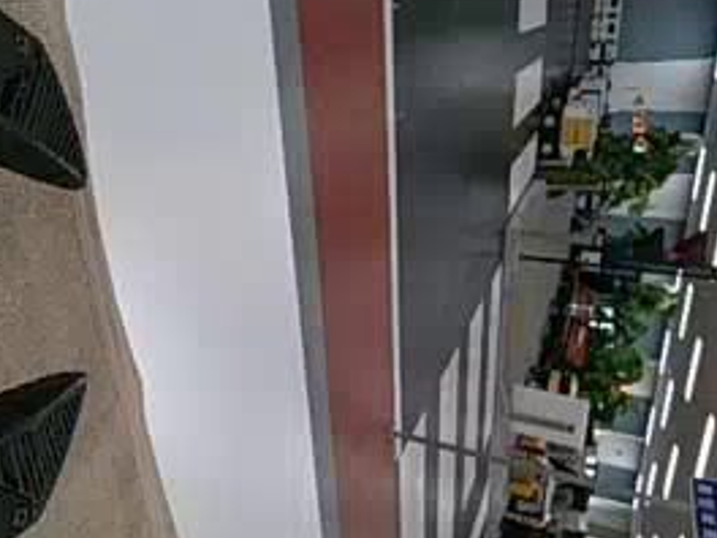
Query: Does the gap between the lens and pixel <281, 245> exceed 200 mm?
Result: Yes.
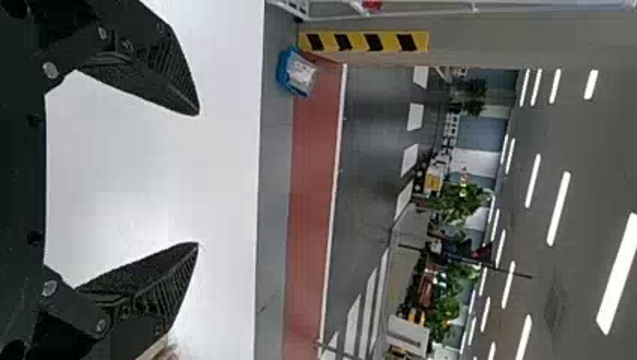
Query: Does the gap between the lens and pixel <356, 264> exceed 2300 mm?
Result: Yes.
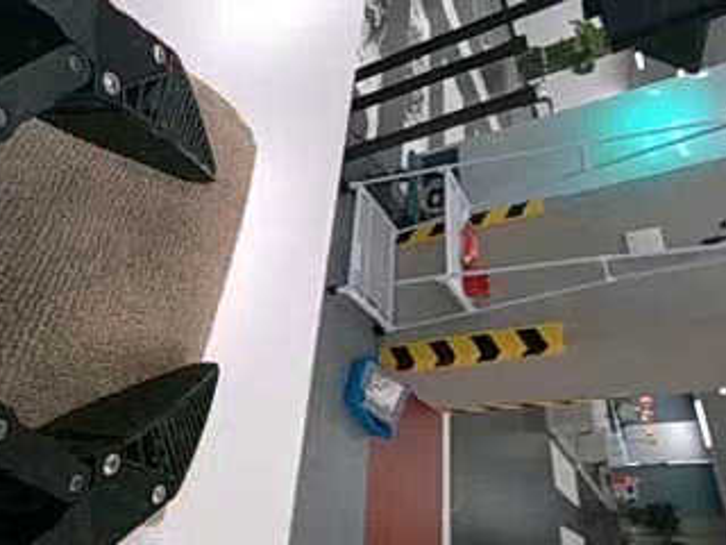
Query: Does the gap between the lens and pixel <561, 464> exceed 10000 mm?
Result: No.
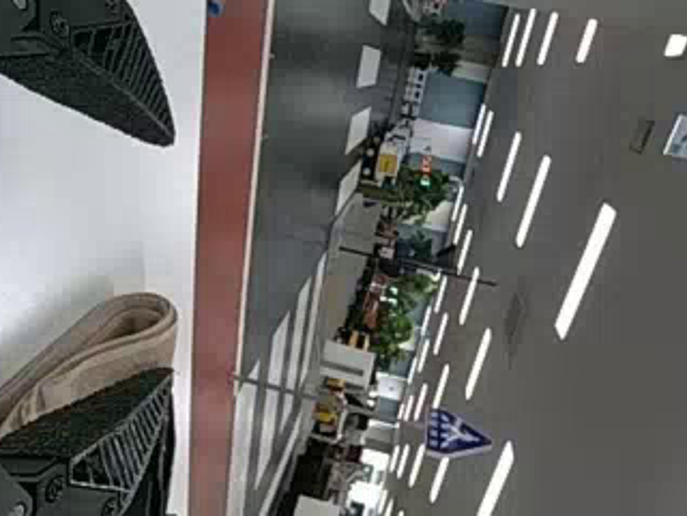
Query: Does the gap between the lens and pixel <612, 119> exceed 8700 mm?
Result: No.
